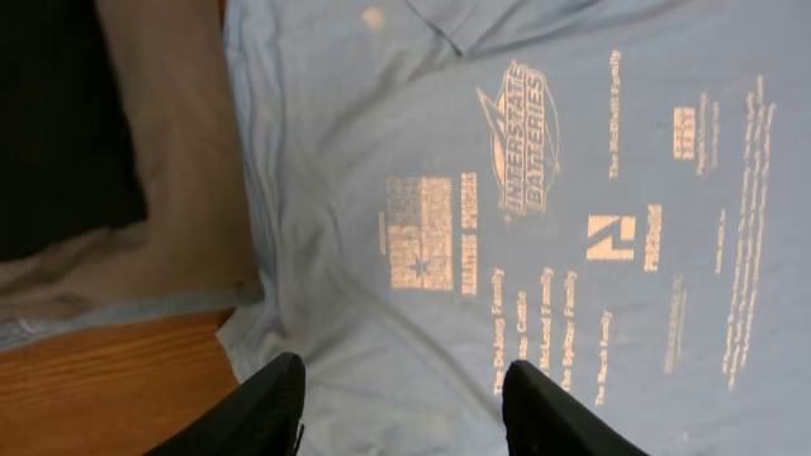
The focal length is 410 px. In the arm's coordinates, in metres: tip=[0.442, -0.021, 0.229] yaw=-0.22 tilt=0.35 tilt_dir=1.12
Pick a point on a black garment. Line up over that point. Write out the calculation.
Black garment: at (69, 183)
Spot straight below the gripper: (381, 236)
Offset right in the picture ≈ -0.165 m
Offset up in the picture ≈ 0.042 m
Picture right, in the arm's axes = (cos(yaw), sin(yaw)) = (cos(-0.22), sin(-0.22)) = (0.976, -0.218)
Picture up, in the arm's axes = (-sin(yaw), cos(yaw)) = (0.218, 0.976)
Move = offset right × picture right + offset up × picture up = -0.165 × (0.976, -0.218) + 0.042 × (0.218, 0.976) = (-0.152, 0.077) m
Goal = tip + move = (0.442, -0.021) + (-0.152, 0.077) = (0.290, 0.056) m
Distance to move = √((-0.152)² + 0.077²) = 0.170 m
Lined up before the move (within 0.02 m)? 0.170 ≥ 0.02, so no
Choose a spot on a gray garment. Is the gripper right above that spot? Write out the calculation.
Gray garment: at (527, 160)
Spot straight below the gripper: (381, 236)
Offset right in the picture ≈ 0.116 m
Offset up in the picture ≈ 0.062 m
Picture right, in the arm's axes = (cos(yaw), sin(yaw)) = (cos(-0.22), sin(-0.22)) = (0.976, -0.218)
Picture up, in the arm's axes = (-sin(yaw), cos(yaw)) = (0.218, 0.976)
Move = offset right × picture right + offset up × picture up = 0.116 × (0.976, -0.218) + 0.062 × (0.218, 0.976) = (0.127, 0.035) m
Goal = tip + move = (0.442, -0.021) + (0.127, 0.035) = (0.569, 0.014) m
Distance to move = √(0.127² + 0.035²) = 0.132 m
Lined up (within 0.02 m)? 0.132 ≥ 0.02, so no
